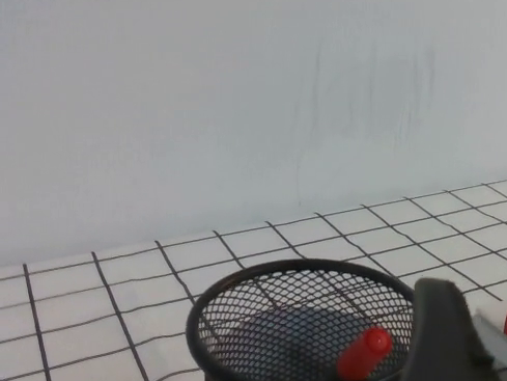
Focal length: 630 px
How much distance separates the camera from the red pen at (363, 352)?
19.8 cm.
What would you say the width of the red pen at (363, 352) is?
1.1 cm.
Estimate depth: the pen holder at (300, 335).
28.0 cm.
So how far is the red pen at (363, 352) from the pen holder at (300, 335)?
8.6 cm.
